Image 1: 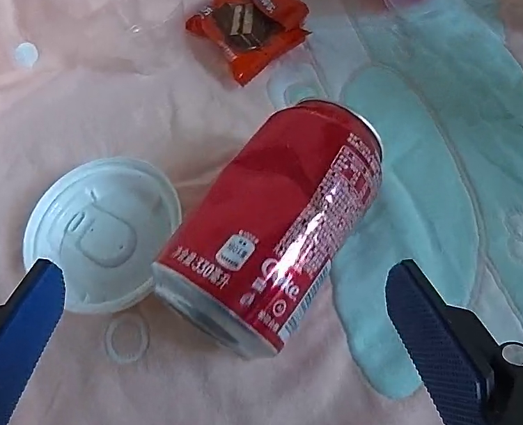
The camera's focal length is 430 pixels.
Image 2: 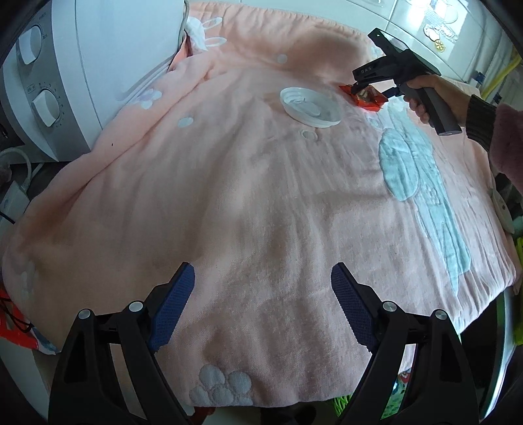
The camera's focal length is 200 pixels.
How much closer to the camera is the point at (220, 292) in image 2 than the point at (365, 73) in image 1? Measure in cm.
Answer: 15.4
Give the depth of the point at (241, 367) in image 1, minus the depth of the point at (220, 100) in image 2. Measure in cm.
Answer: -5.0
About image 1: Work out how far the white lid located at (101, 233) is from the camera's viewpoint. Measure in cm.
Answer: 23.2
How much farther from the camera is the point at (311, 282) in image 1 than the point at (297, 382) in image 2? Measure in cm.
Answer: 7.2
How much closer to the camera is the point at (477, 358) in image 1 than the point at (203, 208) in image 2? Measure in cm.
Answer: 7.5
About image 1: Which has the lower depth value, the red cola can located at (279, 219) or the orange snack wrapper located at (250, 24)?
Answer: red cola can
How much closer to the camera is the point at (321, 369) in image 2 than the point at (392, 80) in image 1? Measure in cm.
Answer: 17.1
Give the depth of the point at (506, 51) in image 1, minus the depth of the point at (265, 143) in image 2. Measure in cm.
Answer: 6.1
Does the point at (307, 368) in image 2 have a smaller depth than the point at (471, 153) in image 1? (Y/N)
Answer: Y
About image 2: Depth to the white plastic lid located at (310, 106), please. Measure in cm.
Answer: 27.3
